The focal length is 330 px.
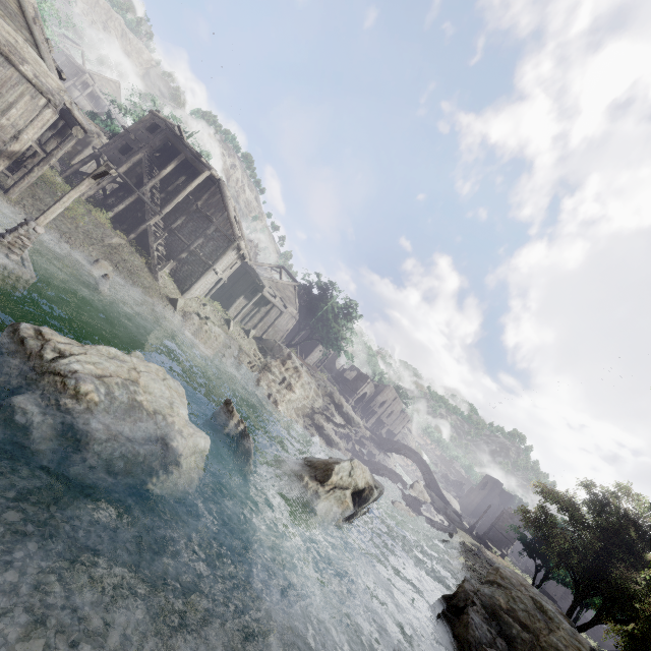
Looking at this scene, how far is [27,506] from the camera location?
20.4ft

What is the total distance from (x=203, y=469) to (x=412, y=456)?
50.3m

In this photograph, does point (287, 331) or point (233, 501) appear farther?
point (287, 331)

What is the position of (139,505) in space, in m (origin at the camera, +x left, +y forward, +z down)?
(4.80, 8.42, 4.65)

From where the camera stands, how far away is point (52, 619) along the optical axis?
16.2 ft

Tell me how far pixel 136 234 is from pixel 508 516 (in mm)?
56354

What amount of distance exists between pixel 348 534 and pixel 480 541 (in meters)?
37.8

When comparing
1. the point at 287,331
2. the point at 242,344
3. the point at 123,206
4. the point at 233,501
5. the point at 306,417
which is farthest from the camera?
the point at 287,331

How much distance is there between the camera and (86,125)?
17.1m

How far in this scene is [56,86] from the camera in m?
12.3

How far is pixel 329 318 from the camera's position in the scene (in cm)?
4872

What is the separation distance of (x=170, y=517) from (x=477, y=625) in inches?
504

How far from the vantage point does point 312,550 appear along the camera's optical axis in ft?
44.5

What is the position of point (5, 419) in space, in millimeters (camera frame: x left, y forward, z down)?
(7118, 7242, 2093)

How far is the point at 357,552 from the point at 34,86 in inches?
944

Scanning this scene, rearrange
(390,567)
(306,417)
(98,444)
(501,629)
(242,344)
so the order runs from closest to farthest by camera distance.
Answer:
1. (98,444)
2. (501,629)
3. (390,567)
4. (242,344)
5. (306,417)

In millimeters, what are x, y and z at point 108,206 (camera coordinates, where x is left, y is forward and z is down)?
(18118, 27156, -9887)

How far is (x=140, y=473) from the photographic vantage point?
29.7 feet

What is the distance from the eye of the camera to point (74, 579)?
5.73 metres

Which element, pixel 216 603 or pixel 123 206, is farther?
pixel 123 206

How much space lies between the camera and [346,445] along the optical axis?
40.8 m

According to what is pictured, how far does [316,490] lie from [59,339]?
1150 cm

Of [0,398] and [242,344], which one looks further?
[242,344]
